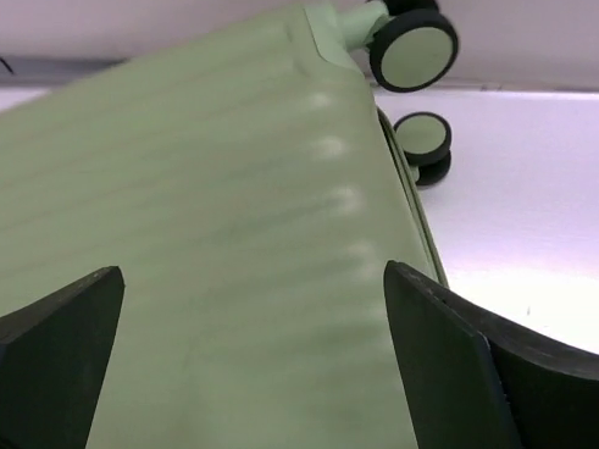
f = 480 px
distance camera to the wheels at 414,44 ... 332 mm
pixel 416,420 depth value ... 124 mm
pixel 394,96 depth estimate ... 554 mm
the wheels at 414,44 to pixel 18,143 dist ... 281 mm
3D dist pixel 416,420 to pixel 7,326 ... 97 mm
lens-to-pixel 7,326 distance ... 93 mm
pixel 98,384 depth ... 126 mm
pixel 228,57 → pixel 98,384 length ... 230 mm
